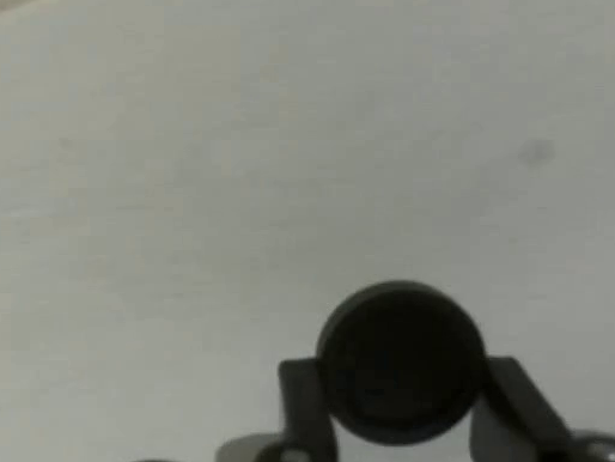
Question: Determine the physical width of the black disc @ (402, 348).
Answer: 2.9 centimeters

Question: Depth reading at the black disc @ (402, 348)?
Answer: 15.6 centimeters

